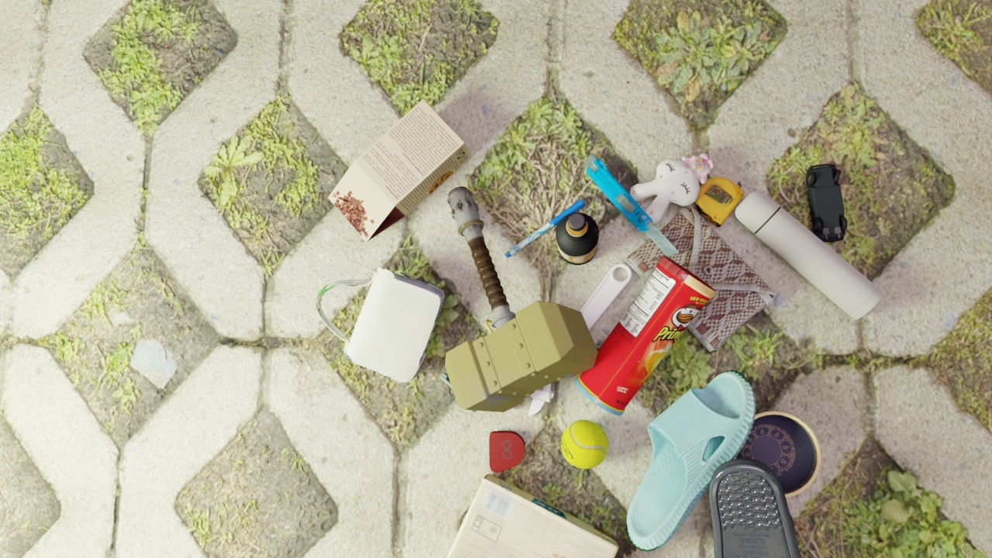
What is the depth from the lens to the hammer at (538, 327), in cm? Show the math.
Edges: (465, 187), (465, 409)
Physical size across the view ~ 31.8 cm
Size in the image = 409 - 187 = 222 px
Focal length ~ 710 px
Distance from the camera = focal length * physical size / size in the image = 710 * 31.8 / 222 = 101.7 cm
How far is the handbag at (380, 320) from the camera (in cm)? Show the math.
Edges: (316, 298), (430, 338)
Physical size across the view ~ 17.7 cm
Size in the image = sqrt((430 - 316)**2 + (338 - 298)**2) = 121 px
Distance from the camera = focal length * physical size / size in the image = 710 * 17.7 / 121 = 103.9 cm
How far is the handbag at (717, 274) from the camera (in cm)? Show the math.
Edges: (661, 228), (746, 321)
Physical size across the view ~ 18.0 cm
Size in the image = sqrt((746 - 661)**2 + (321 - 228)**2) = 126 px
Distance from the camera = focal length * physical size / size in the image = 710 * 18.0 / 126 = 101.4 cm
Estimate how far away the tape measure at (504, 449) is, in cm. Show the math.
Edges: (502, 430), (502, 472)
Physical size across the view ~ 6.0 cm
Size in the image = 472 - 430 = 42 px
Distance from the camera = focal length * physical size / size in the image = 710 * 6.0 / 42 = 101.4 cm
